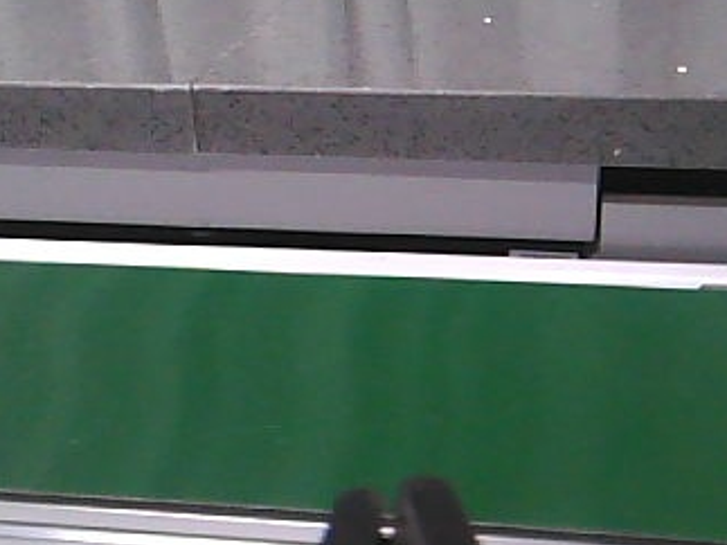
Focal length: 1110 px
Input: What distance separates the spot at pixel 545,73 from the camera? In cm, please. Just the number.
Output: 61.1
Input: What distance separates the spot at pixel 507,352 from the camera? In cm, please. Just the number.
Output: 38.7
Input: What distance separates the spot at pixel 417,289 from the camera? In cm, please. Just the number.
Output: 43.2
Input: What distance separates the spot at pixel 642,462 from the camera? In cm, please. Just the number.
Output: 32.6
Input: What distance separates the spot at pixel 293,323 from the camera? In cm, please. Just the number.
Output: 41.1
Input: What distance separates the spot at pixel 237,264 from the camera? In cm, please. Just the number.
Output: 62.5
